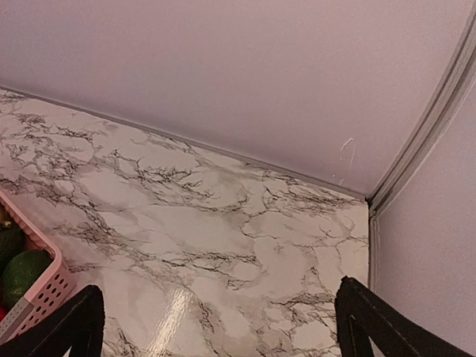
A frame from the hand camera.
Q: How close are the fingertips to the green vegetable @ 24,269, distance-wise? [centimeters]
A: About 26.0 centimeters.
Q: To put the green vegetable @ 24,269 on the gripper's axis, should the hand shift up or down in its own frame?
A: Down.
